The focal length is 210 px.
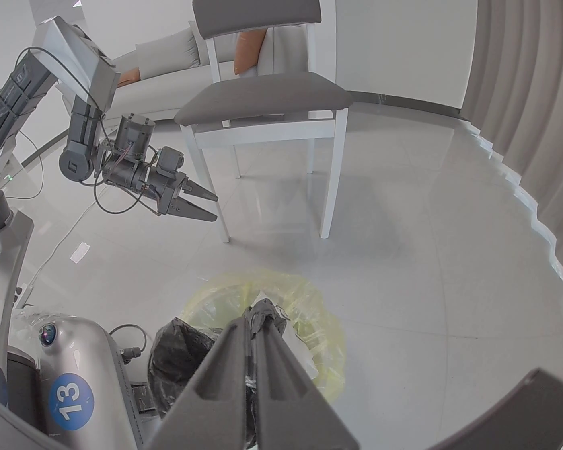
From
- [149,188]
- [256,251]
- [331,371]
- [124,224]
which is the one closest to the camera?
[331,371]

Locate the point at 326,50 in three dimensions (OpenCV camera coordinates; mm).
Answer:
(261, -876, 855)

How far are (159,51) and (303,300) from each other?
7.139 feet

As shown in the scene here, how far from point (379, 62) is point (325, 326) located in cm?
191.9

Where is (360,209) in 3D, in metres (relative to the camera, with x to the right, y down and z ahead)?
(0.301, -0.058, 0.779)

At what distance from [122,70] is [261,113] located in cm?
254.0

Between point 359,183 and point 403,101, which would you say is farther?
point 403,101

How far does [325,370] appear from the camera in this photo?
25.0cm

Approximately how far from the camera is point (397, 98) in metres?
1.50

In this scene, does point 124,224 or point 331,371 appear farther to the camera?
point 124,224

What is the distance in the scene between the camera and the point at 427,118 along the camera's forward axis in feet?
4.65

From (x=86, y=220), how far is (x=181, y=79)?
1.10 meters

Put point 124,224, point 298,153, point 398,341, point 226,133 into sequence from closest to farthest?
point 226,133
point 398,341
point 124,224
point 298,153

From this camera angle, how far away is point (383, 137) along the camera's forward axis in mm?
1172

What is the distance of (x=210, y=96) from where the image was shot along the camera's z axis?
0.44m

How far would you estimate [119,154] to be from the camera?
9.70 inches

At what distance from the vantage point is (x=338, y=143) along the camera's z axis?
446mm

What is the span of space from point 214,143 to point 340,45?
64.77 inches

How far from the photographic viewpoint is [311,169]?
92.7cm

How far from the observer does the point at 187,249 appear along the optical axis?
2.225 ft

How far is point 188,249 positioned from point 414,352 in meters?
0.74

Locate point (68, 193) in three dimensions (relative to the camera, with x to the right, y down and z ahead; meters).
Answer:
(-1.437, -0.200, 0.958)

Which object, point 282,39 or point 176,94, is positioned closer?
point 282,39
